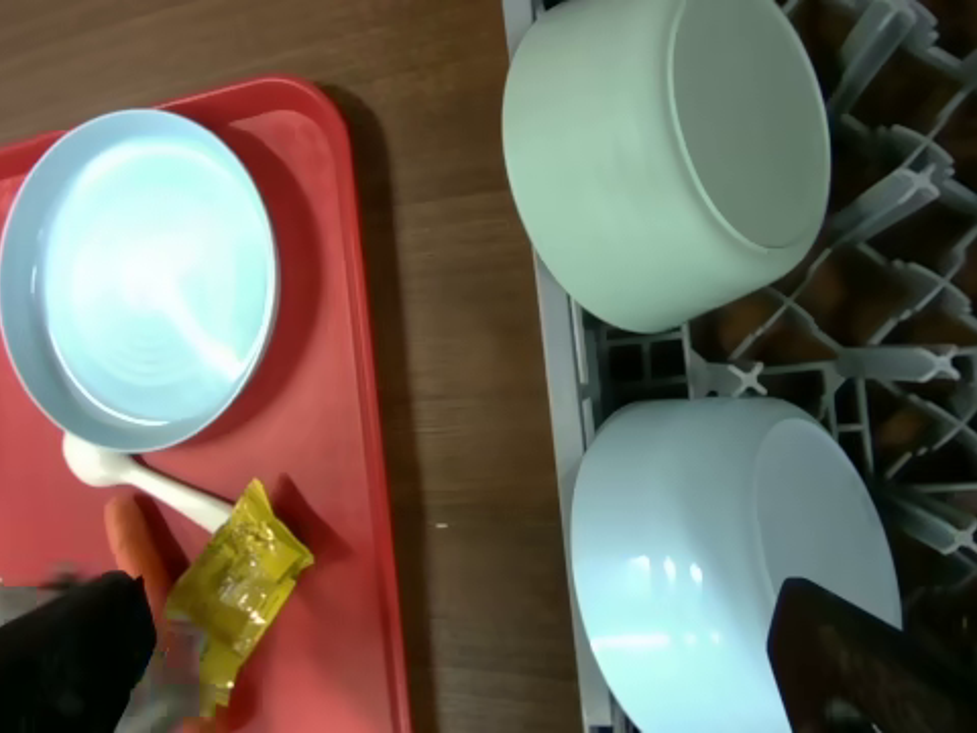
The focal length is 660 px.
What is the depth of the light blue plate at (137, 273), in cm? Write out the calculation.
Real size ≈ 18.6 cm
Opposite edges: (138, 108), (138, 453)
Apparent size = 453 − 108 = 345 px
Depth = focal length × real size ÷ apparent size = 660 × 18.6 ÷ 345 = 35.6 cm
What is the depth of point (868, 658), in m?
0.07
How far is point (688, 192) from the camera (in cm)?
17.5
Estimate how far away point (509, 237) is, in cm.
31.7
